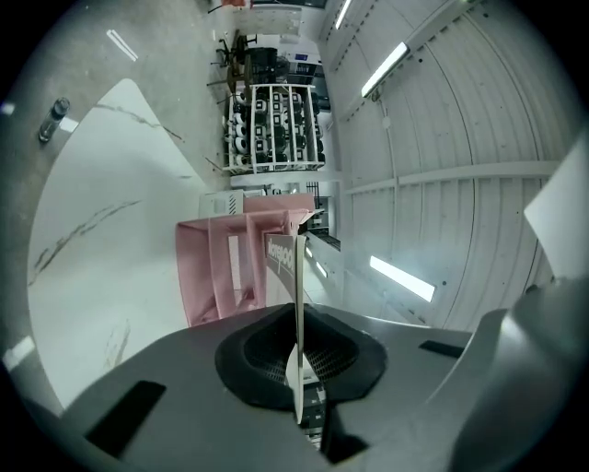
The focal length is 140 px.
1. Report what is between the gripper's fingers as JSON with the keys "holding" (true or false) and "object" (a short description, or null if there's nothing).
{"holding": true, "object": "thin, flat, light-coloured item"}
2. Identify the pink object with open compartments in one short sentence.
It is a desk organizer.
3. Determine whether point [226, 152] is positioned at a distance of less than 4 feet from the camera.
No
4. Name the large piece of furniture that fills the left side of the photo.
white marble-patterned table
5. Looking at this photo, what's the depth of point [292, 146]? Round it. Don't use digits.
Nine feet
6. Distance of the organizer at pixel [207, 268] from the lens? Round it. Don't use digits.
One foot
